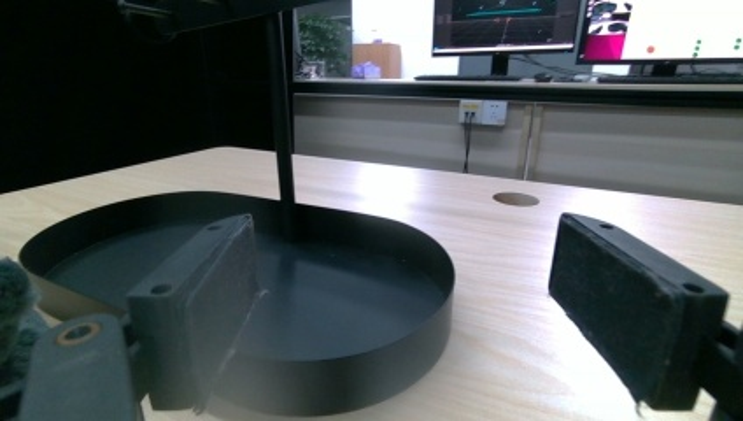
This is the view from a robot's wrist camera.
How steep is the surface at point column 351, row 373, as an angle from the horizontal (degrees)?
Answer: 88
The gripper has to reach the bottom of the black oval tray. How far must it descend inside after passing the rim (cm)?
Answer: 2.7
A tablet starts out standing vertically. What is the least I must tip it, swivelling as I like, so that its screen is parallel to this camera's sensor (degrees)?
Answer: 20
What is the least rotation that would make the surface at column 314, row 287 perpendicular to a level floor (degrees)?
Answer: 89
